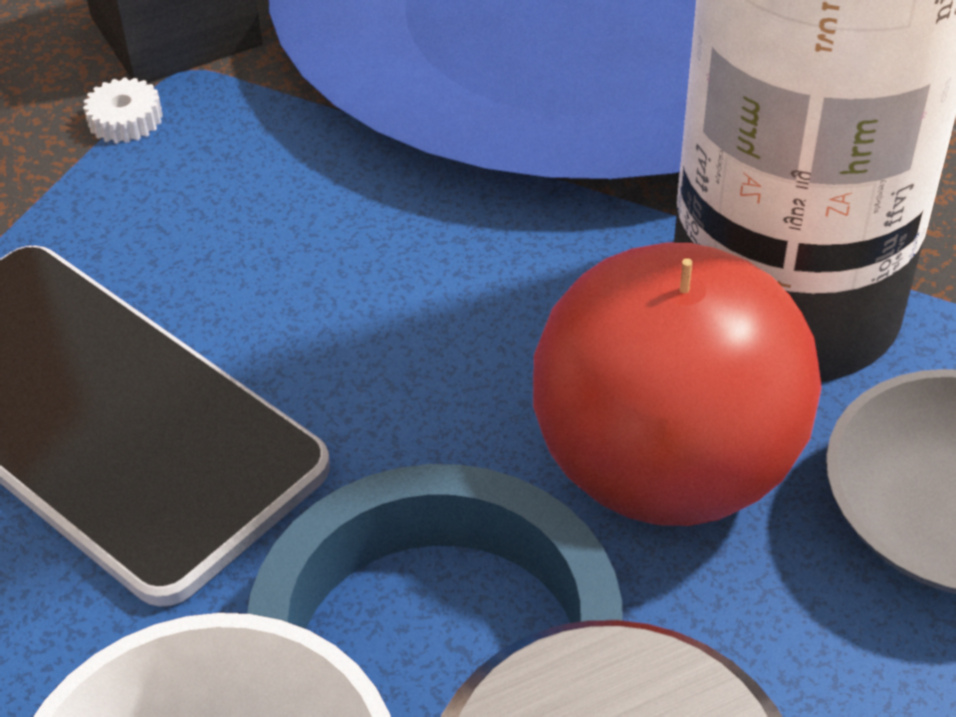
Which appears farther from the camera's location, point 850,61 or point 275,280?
point 275,280

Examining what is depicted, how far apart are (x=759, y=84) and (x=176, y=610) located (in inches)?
8.43

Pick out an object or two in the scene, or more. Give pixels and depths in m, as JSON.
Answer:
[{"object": "gear", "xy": [122, 111], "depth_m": 0.577}]

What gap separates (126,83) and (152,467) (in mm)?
186

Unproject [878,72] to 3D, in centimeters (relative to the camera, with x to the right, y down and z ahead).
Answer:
(10.2, -7.3, 40.4)

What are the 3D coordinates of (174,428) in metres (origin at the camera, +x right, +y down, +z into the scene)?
(-0.091, 0.021, 0.474)

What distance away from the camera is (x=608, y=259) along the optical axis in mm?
441

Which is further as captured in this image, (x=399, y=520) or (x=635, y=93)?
(x=635, y=93)

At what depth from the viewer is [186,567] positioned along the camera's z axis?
440 millimetres

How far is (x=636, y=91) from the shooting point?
0.59 metres

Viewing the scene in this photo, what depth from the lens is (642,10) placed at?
620mm

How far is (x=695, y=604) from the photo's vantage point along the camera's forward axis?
438 millimetres

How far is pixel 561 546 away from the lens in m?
0.42

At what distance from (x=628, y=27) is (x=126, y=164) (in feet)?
0.65

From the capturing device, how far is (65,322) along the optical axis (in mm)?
506

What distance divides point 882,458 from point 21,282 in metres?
0.28

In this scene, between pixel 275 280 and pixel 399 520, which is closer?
pixel 399 520

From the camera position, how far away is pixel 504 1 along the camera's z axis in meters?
0.63
